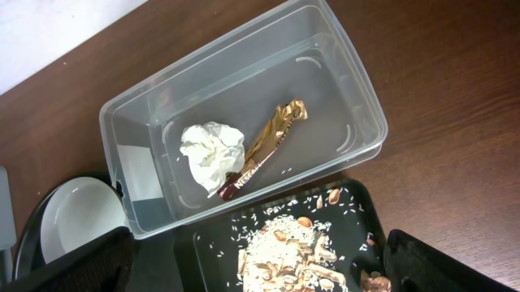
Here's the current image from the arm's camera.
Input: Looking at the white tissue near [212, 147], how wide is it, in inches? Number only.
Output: 3.3
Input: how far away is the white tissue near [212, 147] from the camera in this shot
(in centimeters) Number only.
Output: 35.5
